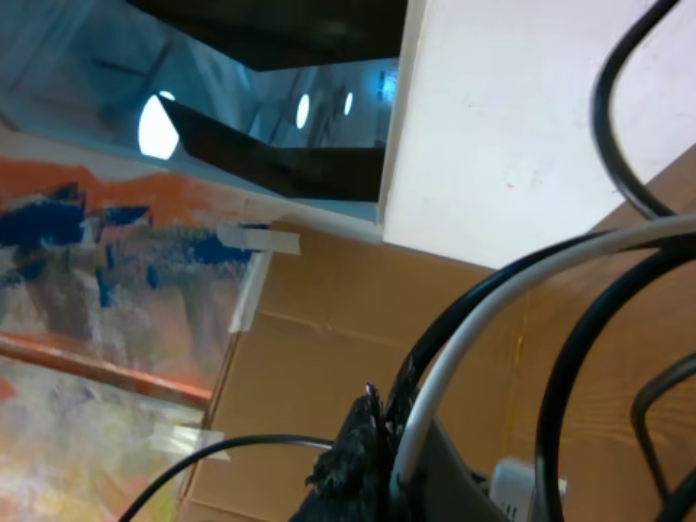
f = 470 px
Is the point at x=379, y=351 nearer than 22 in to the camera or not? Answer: no
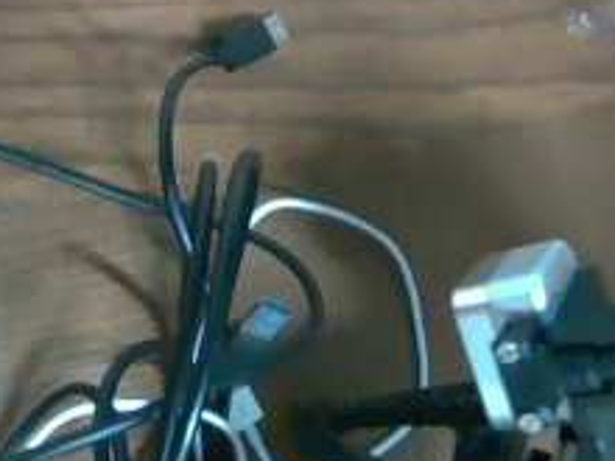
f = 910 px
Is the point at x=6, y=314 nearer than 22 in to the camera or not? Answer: yes
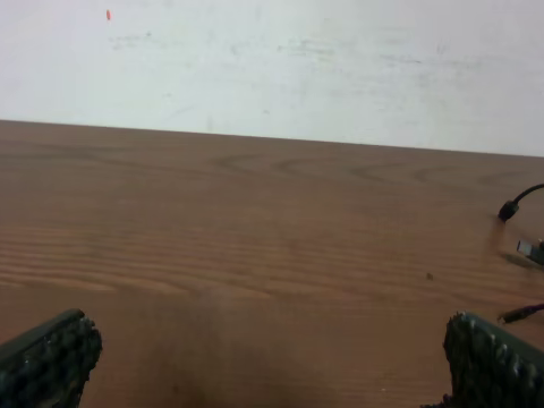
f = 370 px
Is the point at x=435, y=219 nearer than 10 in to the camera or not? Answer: no
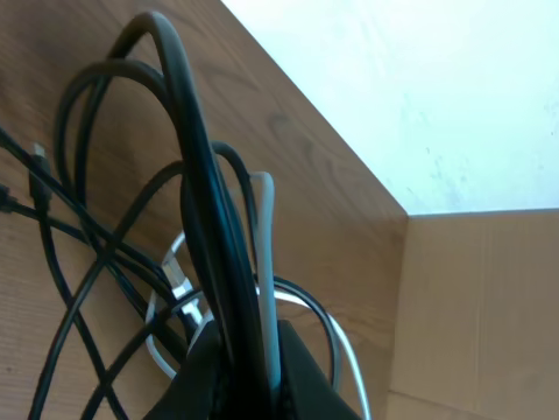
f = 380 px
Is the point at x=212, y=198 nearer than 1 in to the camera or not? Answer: no
